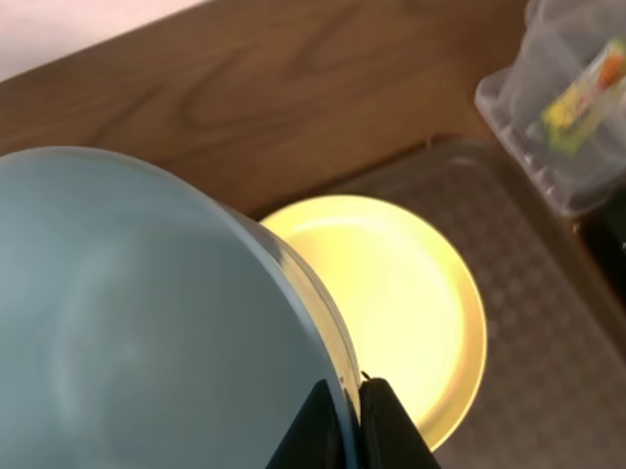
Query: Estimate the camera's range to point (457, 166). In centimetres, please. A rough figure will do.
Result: 39 cm
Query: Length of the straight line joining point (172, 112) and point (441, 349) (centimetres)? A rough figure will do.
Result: 28 cm
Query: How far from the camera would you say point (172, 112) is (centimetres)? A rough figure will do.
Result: 40 cm
